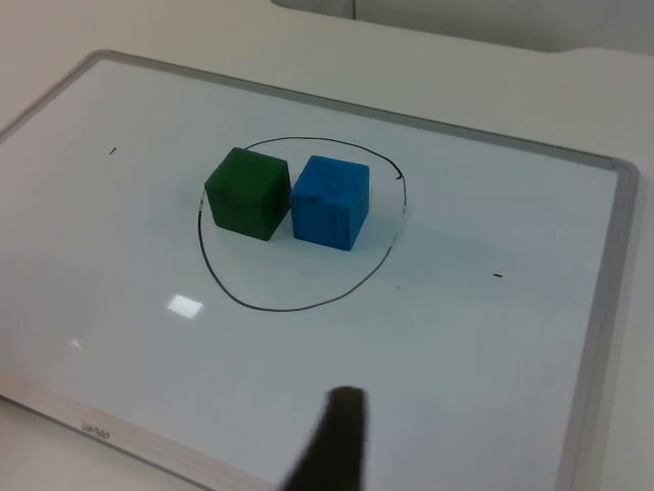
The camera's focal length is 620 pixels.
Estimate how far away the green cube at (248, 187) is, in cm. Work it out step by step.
True size ~ 6.7 cm
Edge pixels: (236, 231), (258, 153)
Size in the image = sqrt((258 - 236)**2 + (231 - 153)**2) = 81 px
Depth = focal length * true size / size in the image = 620 * 6.7 / 81 = 51.3 cm
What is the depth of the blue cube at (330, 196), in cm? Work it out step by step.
True size ~ 6.9 cm
Edge pixels: (319, 244), (339, 160)
Size in the image = sqrt((339 - 319)**2 + (244 - 160)**2) = 86 px
Depth = focal length * true size / size in the image = 620 * 6.9 / 86 = 49.7 cm
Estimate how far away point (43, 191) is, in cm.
57.1
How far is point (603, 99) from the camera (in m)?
0.631
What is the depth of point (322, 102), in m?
0.643
